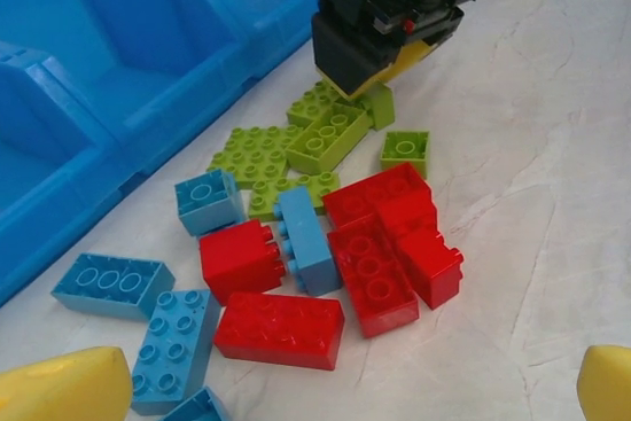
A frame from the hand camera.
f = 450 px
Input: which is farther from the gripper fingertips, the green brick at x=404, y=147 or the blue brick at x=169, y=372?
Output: green brick
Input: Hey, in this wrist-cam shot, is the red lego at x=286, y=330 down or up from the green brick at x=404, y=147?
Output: down
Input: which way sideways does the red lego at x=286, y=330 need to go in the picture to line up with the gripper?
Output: right
